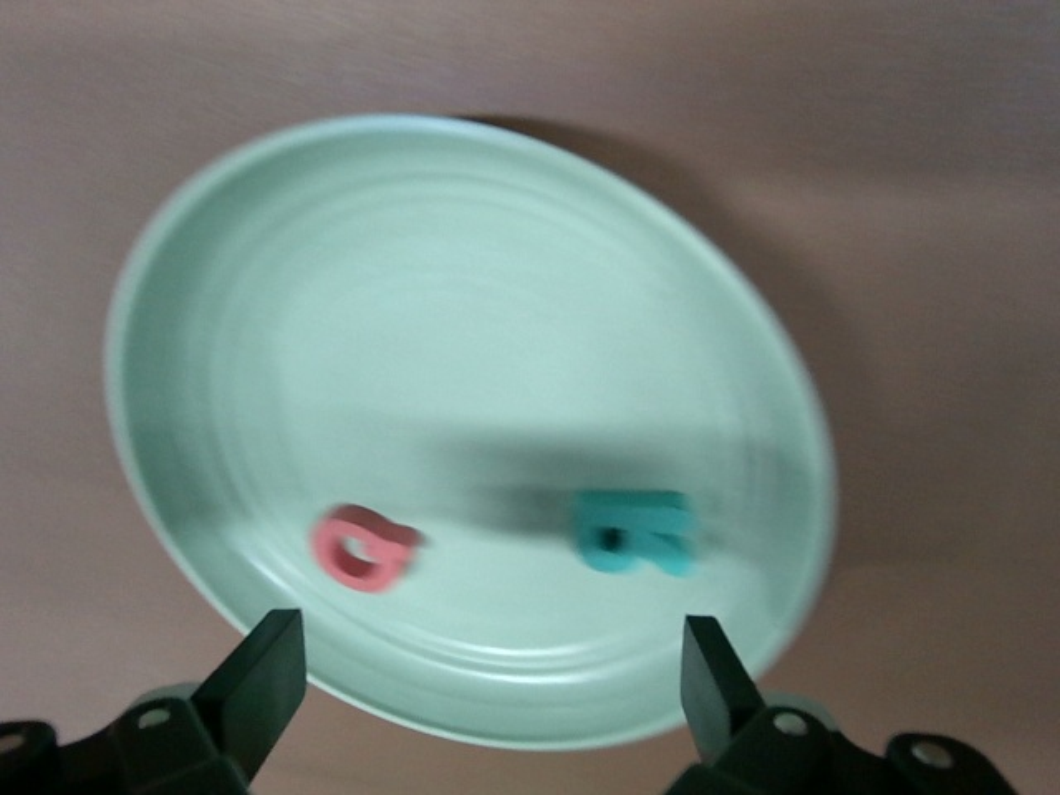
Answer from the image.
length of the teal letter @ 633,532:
3.6 cm.
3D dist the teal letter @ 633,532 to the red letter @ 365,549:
8.9 cm.
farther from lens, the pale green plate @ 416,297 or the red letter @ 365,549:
The red letter.
